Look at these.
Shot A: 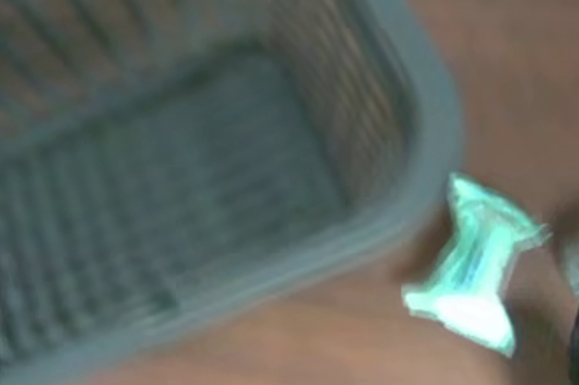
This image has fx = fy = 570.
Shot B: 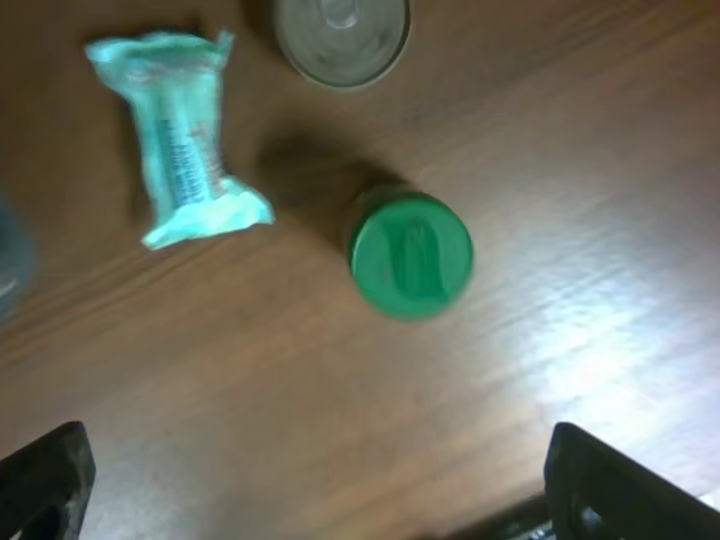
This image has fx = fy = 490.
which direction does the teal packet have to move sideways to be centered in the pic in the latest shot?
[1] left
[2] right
2

